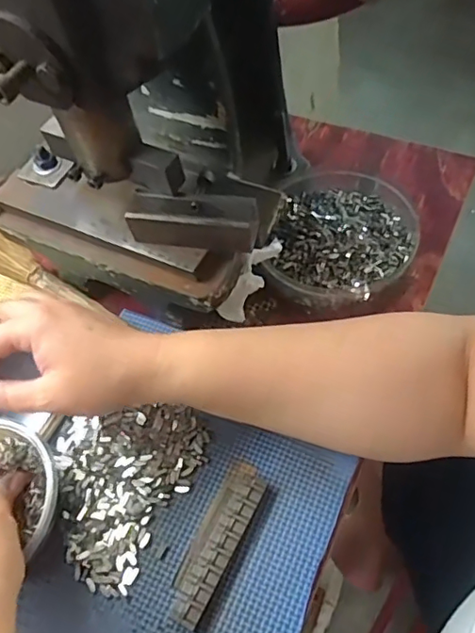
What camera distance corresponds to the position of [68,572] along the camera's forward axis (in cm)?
36.4

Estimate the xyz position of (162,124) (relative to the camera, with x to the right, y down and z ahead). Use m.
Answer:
(-0.062, -0.164, 0.468)

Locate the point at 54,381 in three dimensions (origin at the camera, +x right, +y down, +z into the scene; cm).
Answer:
(-10.6, 3.8, 32.3)

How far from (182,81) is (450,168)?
278mm

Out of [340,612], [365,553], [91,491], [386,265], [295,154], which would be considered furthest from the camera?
[340,612]

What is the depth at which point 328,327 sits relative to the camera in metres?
0.374

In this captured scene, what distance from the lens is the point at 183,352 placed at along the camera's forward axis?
0.342m

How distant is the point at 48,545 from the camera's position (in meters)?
0.373

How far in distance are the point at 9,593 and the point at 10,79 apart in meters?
0.274

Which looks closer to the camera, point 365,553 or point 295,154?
point 295,154

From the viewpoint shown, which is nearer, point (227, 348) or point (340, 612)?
point (227, 348)

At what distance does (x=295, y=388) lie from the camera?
1.107 ft

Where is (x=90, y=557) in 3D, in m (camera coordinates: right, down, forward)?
(-0.097, 0.161, 0.366)

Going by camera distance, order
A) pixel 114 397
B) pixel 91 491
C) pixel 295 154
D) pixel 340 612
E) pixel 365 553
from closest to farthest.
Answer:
pixel 114 397 < pixel 91 491 < pixel 295 154 < pixel 365 553 < pixel 340 612

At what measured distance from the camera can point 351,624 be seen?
3.252 ft

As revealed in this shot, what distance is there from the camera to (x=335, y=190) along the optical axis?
0.500 m

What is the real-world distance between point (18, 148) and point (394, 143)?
0.434 m

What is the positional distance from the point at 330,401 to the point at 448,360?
80 millimetres

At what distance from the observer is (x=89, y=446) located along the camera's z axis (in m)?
0.407

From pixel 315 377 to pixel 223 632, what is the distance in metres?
0.168

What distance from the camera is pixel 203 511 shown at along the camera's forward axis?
376 mm

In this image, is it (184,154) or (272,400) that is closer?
(272,400)

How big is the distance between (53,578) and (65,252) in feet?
0.781
